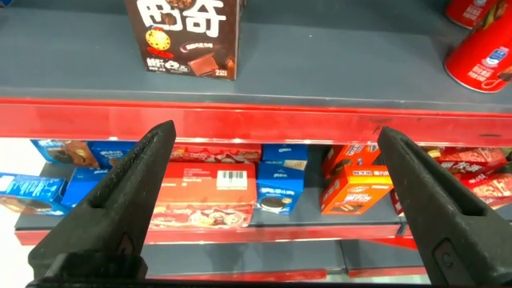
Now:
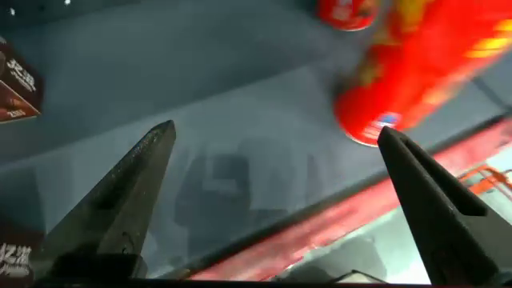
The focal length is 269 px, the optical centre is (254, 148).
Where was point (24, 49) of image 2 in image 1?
out of view
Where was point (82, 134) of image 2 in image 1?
[266, 22]
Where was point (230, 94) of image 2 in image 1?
[367, 32]
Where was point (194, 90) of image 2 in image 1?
[341, 23]
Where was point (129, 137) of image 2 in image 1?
[295, 32]
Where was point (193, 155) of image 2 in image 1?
[336, 52]
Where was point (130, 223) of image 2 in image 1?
on the gripper
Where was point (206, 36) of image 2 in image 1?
[355, 0]
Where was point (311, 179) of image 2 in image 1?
[418, 90]
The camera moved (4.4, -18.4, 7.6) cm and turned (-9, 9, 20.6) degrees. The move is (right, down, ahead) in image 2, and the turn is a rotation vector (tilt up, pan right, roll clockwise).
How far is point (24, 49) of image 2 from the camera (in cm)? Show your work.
Same point in image 1: out of view, so can't triangulate
Estimated depth ~ 26.4 cm
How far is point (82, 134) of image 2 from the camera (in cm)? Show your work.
Same point in image 1: (266, 22)
Lens distortion: small
Corrected for the turn = (266, 22) rotated by (9, -9, -20.6) degrees = (165, -24)
Disparity in y = -24 - 134 = -158 px
Pixels from centre = -24 - 148 = -172 px
Depth = (focal length * move down - pixels from centre * move ahead) / disparity = (269 * (-18.4) - (-172) * 7.6) / (-158) = (-4949.6 - (-1307.2)) / (-158) = -3642.4 / (-158) = 23.1 cm
